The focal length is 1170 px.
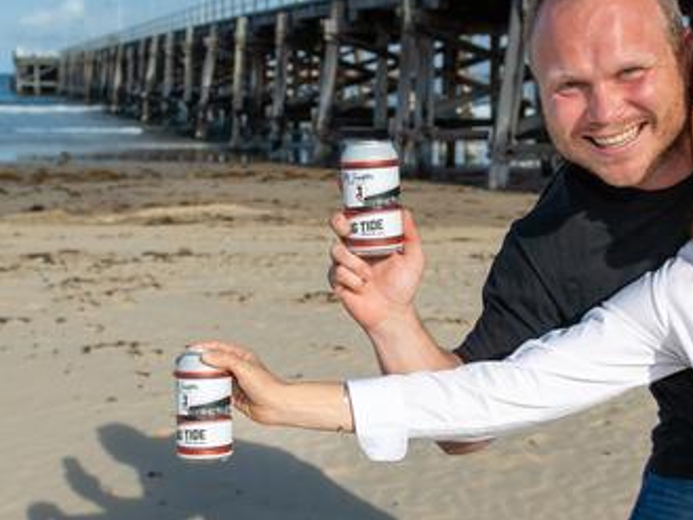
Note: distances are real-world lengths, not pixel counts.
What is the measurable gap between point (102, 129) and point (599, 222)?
142 feet

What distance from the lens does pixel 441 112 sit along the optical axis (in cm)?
2245

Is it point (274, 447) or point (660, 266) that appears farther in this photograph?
point (274, 447)

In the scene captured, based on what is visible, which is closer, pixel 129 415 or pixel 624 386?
pixel 624 386

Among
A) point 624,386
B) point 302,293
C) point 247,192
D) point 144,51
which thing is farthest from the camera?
point 144,51

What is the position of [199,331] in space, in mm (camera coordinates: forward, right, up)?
(9066, -1111, -544)

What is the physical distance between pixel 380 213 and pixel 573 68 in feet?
1.78

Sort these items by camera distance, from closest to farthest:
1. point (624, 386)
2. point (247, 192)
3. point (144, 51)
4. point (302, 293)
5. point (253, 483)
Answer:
point (624, 386)
point (253, 483)
point (302, 293)
point (247, 192)
point (144, 51)

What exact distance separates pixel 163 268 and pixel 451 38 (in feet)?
42.0

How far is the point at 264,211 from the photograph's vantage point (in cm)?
1675

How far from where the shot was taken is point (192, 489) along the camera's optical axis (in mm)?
5872

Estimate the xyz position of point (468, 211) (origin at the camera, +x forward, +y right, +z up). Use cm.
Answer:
(1660, 174, 69)

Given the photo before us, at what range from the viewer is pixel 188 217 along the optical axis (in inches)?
636

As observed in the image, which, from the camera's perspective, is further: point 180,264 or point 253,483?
point 180,264

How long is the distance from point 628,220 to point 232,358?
3.10ft

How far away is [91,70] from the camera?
78.7 metres

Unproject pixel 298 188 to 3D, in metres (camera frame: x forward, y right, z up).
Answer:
(20.47, -0.82, 1.24)

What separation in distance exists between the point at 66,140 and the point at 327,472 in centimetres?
3249

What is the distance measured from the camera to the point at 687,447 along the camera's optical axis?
2.63 meters

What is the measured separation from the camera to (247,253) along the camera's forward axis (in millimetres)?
12703

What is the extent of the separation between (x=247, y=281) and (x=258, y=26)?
25889 mm

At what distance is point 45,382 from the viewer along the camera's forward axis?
25.3ft

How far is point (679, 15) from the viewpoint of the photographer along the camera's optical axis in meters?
2.55
